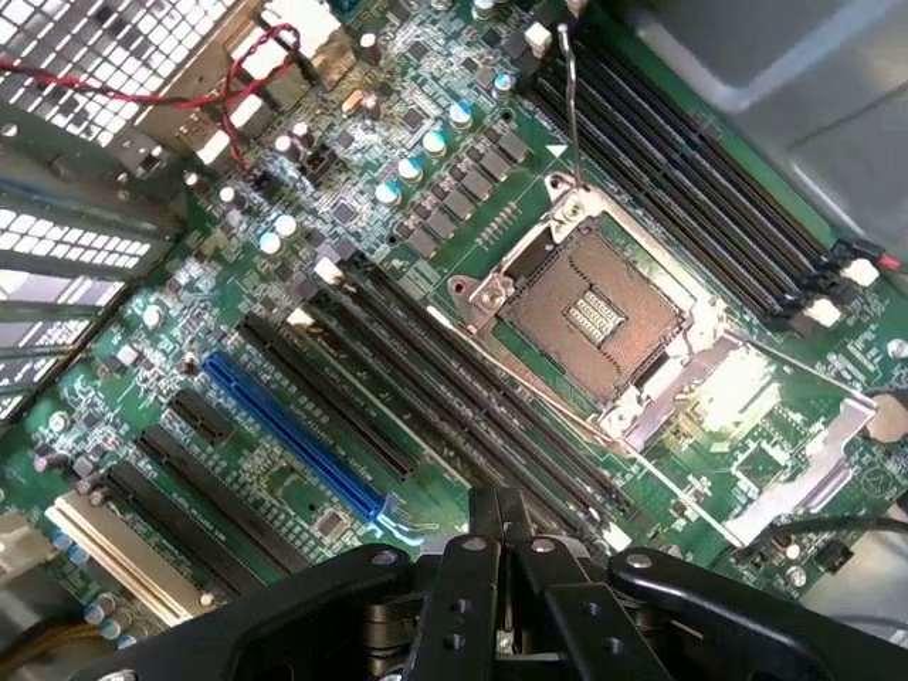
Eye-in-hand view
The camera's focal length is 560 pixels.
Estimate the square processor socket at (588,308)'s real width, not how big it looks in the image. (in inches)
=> 2.3 in.
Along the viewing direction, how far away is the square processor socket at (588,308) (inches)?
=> 8.7 in.
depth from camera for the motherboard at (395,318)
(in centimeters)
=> 22.1 cm.
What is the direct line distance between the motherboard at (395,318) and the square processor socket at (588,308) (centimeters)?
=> 7.6 cm.
